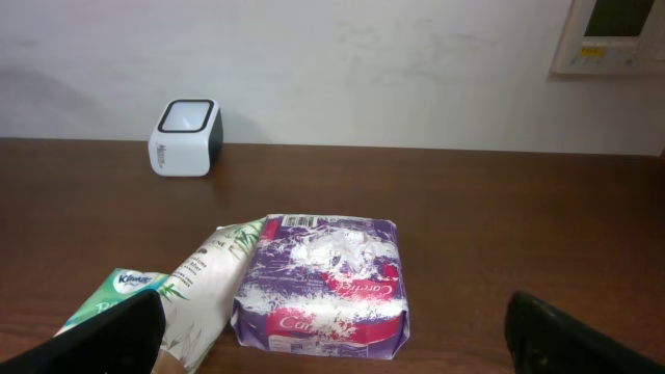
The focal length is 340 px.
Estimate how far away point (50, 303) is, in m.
0.30
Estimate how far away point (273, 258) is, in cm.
27.4
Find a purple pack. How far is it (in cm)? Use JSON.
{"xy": [319, 301], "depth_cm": 24.1}
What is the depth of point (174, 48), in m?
0.56
